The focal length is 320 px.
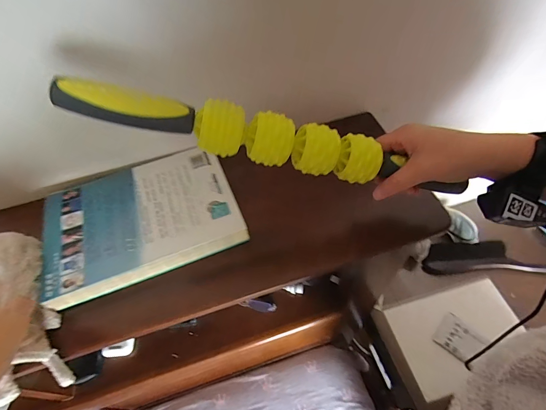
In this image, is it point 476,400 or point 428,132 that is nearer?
point 476,400

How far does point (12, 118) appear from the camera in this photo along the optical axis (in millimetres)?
366

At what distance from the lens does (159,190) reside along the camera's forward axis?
434mm

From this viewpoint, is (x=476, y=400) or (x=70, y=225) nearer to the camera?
(x=476, y=400)

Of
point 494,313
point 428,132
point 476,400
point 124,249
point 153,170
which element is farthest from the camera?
point 494,313

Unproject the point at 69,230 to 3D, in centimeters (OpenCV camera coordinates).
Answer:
(-25.7, 3.3, 40.3)

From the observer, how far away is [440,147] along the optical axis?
31.3 cm

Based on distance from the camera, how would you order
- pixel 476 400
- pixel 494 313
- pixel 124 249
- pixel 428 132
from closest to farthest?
pixel 476 400 → pixel 428 132 → pixel 124 249 → pixel 494 313

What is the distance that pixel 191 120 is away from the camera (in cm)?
28.1

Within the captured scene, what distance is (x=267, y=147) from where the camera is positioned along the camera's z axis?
297mm

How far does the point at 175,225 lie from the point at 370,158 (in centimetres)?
24.3

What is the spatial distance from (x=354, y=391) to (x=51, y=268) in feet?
2.443

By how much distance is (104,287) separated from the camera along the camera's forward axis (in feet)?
1.202

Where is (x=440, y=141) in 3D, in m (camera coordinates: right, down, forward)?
(0.166, -0.062, 0.316)

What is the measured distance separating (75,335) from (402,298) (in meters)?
0.714

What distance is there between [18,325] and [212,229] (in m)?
0.198

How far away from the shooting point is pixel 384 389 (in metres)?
1.092

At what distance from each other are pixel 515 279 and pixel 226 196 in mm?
806

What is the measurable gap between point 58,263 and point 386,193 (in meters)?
0.383

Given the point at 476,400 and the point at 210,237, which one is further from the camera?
the point at 210,237

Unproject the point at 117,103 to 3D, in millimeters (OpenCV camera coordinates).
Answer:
(-126, -83, 258)

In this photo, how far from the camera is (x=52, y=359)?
1.086 ft

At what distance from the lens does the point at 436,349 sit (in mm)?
735
